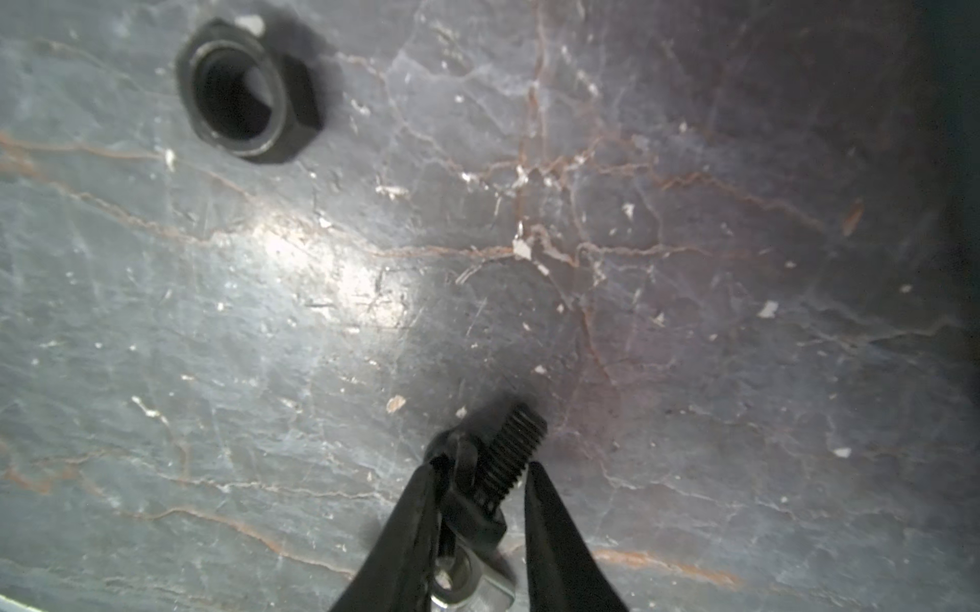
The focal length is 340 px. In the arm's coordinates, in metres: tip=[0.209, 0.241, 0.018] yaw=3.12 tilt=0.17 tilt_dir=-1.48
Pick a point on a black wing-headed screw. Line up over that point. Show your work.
Black wing-headed screw: pixel (512, 451)
Going straight down, the gripper lands at: (484, 491)
Error right in the image ≈ 0.008 m
Error up in the image ≈ 0.011 m
Image right, in the arm's axes = (cos(yaw), sin(yaw)) = (cos(3.12), sin(3.12)) = (-1.000, 0.022)
Image up, in the arm's axes = (-sin(yaw), cos(yaw)) = (-0.022, -1.000)
Move = error right · image right + error up · image up = 0.008 · (-1.000, 0.022) + 0.011 · (-0.022, -1.000) = (-0.008, -0.011) m
New position = tip + move = (0.209, 0.241) + (-0.008, -0.011) = (0.201, 0.230) m
Distance to move = √((-0.008)² + (-0.011)²) = 0.014 m
Lined up already (within 0.02 m)? 0.014 < 0.02, so yes
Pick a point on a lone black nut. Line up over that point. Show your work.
Lone black nut: pixel (246, 91)
Going straight down, the gripper lands at: (484, 491)
Error right in the image ≈ -0.050 m
Error up in the image ≈ 0.093 m
Image right, in the arm's axes = (cos(yaw), sin(yaw)) = (cos(3.12), sin(3.12)) = (-1.000, 0.022)
Image up, in the arm's axes = (-sin(yaw), cos(yaw)) = (-0.022, -1.000)
Move = error right · image right + error up · image up = -0.050 · (-1.000, 0.022) + 0.093 · (-0.022, -1.000) = (0.048, -0.094) m
New position = tip + move = (0.209, 0.241) + (0.048, -0.094) = (0.257, 0.147) m
Distance to move = √(0.048² + (-0.094)²) = 0.106 m
Lined up already (within 0.02 m)? 0.106 ≥ 0.02, so no
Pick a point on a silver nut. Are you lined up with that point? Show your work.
Silver nut: pixel (467, 577)
Going straight down, the gripper lands at: (484, 491)
Error right in the image ≈ -0.005 m
Error up in the image ≈ -0.033 m
Image right, in the arm's axes = (cos(yaw), sin(yaw)) = (cos(3.12), sin(3.12)) = (-1.000, 0.022)
Image up, in the arm's axes = (-sin(yaw), cos(yaw)) = (-0.022, -1.000)
Move = error right · image right + error up · image up = -0.005 · (-1.000, 0.022) + (-0.033) · (-0.022, -1.000) = (0.006, 0.033) m
New position = tip + move = (0.209, 0.241) + (0.006, 0.033) = (0.215, 0.274) m
Distance to move = √(0.006² + 0.033²) = 0.034 m
Lined up (within 0.02 m)? 0.034 ≥ 0.02, so no
